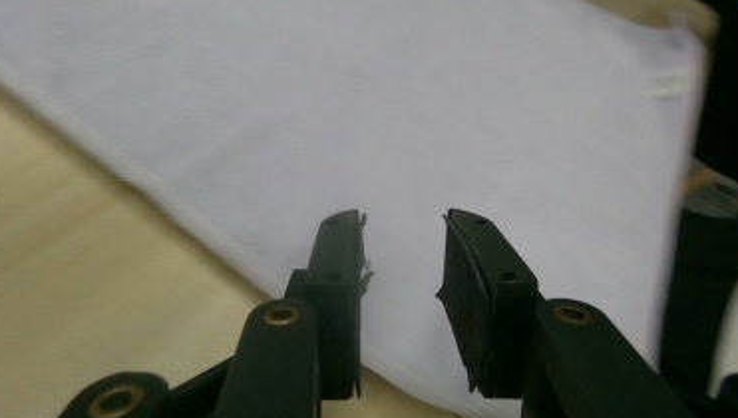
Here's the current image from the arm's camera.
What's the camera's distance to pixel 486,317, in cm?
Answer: Around 7.4 centimeters.
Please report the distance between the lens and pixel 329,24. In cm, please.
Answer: Around 27.0 centimeters.
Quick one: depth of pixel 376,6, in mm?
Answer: Around 296 millimeters.
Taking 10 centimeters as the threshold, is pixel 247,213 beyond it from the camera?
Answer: Yes.
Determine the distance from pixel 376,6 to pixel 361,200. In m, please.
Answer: Around 0.164 meters.
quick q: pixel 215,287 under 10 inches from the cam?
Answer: Yes.
